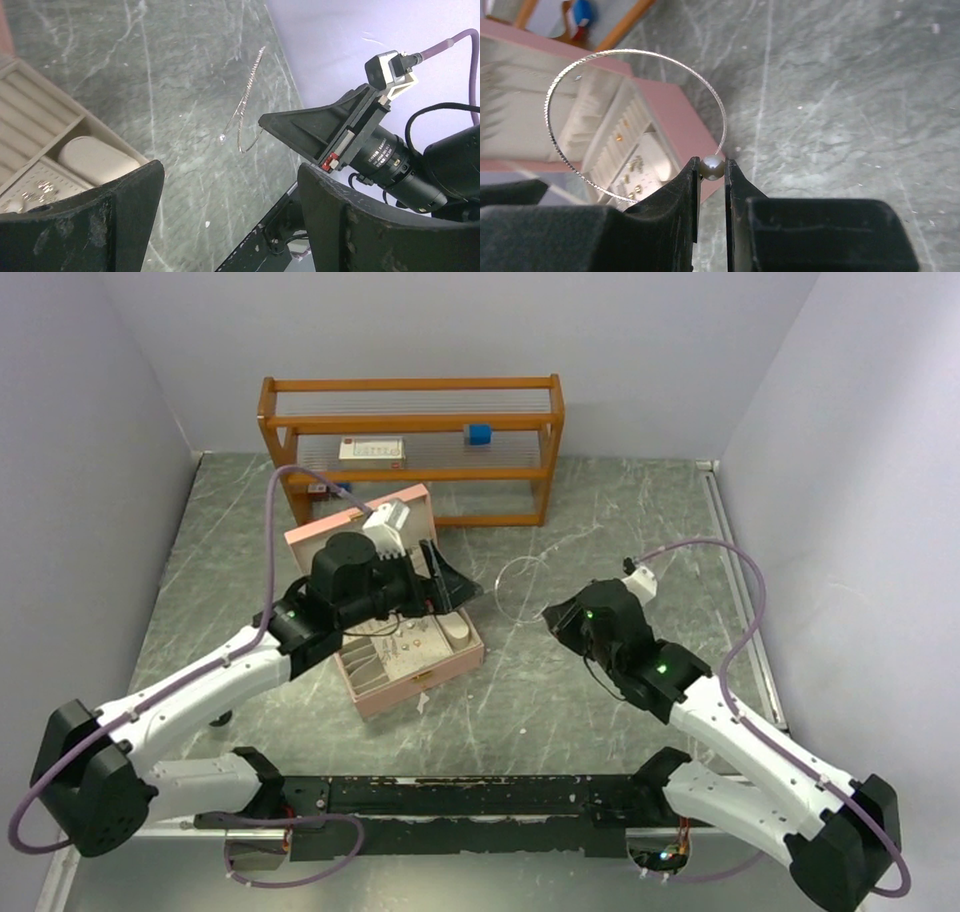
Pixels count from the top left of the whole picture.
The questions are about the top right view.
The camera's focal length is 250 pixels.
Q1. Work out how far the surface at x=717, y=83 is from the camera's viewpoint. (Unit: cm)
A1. Somewhere near 34.6 cm.

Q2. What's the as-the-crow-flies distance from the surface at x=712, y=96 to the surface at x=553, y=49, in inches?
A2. Roughly 7.7 in in a straight line.

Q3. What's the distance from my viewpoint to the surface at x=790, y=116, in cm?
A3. Depth: 28.1 cm.

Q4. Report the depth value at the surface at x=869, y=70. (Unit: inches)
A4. Somewhere near 9.1 in.

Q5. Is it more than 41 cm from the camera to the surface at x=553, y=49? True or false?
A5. false

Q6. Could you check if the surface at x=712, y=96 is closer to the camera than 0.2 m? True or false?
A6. false

